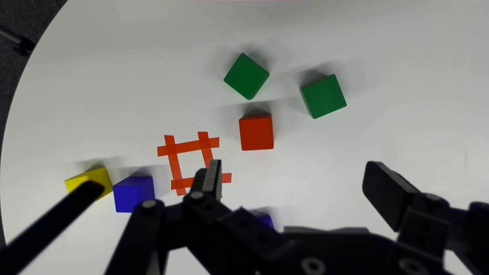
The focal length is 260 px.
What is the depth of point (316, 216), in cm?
45.6
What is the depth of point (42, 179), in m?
0.53
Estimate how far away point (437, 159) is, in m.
0.41
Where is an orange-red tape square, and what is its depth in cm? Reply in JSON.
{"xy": [187, 147], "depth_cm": 47.0}
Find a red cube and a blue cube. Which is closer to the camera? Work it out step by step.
Red cube: at (257, 133), depth ~ 39.4 cm
Blue cube: at (133, 194), depth ~ 44.7 cm
Depths: 39.4 < 44.7
Closer to the camera: red cube
